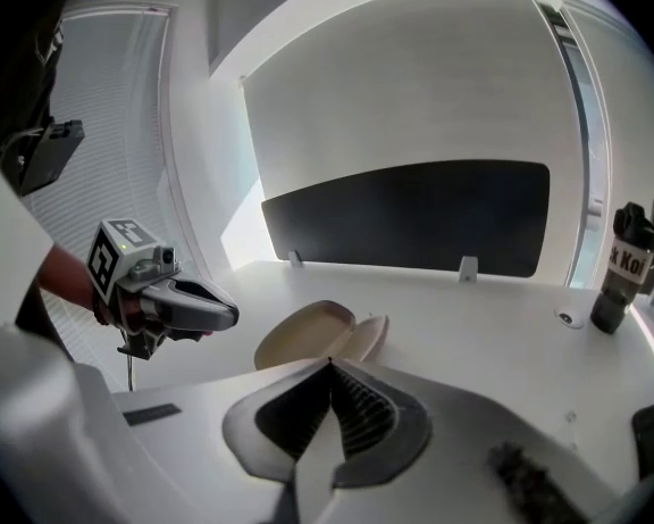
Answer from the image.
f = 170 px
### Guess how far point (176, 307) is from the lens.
approximately 5.3 inches

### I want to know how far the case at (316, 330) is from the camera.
approximately 10.6 inches

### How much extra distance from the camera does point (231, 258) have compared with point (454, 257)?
approximately 17.5 inches

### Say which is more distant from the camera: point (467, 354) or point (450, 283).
point (450, 283)

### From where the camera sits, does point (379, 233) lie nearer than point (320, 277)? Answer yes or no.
yes

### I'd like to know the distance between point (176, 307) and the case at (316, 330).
approximately 7.9 inches

